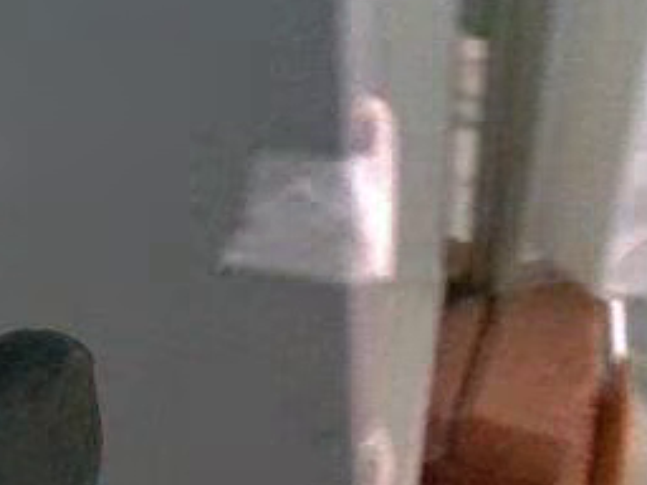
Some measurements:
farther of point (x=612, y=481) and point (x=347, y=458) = point (x=612, y=481)
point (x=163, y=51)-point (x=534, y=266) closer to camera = point (x=163, y=51)
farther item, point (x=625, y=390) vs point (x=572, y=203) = point (x=625, y=390)
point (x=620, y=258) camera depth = 751mm
